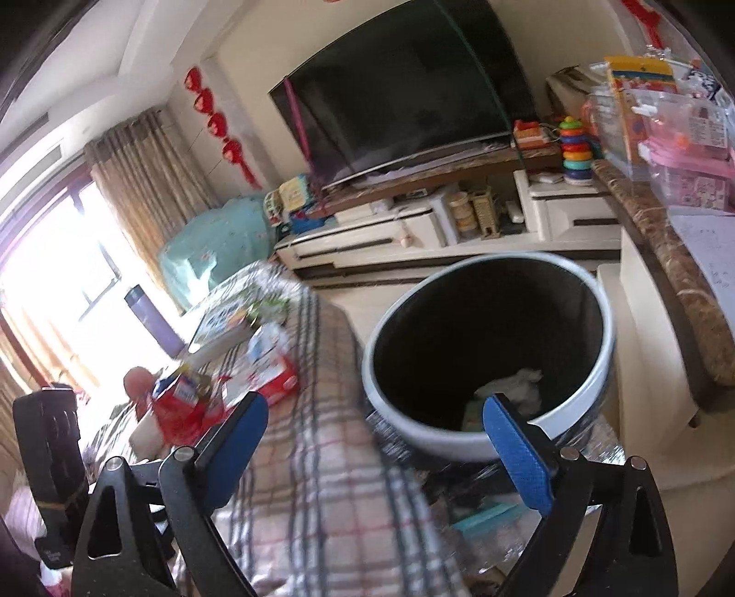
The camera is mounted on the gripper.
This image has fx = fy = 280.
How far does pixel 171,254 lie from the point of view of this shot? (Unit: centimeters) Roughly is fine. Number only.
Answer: 177
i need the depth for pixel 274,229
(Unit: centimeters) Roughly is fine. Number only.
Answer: 180
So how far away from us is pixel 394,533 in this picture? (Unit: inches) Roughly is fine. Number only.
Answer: 6
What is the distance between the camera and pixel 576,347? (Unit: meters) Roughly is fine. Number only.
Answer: 0.22
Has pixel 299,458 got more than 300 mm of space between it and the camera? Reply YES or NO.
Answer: NO.
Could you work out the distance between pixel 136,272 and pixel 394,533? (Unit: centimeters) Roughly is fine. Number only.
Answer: 270
